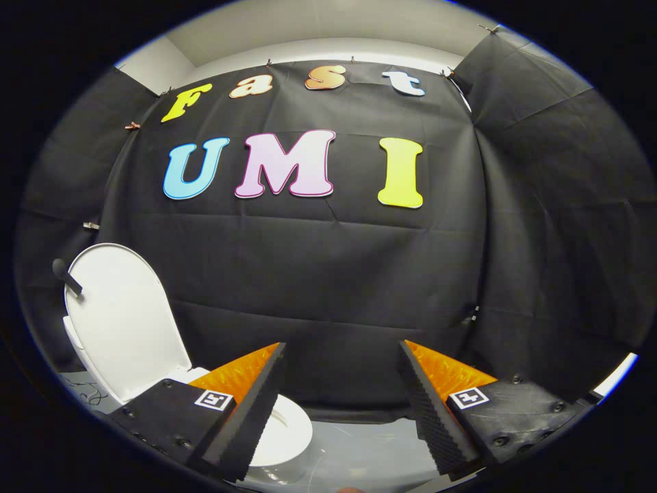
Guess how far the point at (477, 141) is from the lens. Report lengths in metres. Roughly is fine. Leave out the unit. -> 0.85
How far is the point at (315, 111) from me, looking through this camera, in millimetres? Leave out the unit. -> 903
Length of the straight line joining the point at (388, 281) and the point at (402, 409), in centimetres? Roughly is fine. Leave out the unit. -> 73
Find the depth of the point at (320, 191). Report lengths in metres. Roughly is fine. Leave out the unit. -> 0.83
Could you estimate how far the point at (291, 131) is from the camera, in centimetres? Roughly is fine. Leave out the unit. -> 88
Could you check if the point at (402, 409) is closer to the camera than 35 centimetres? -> no
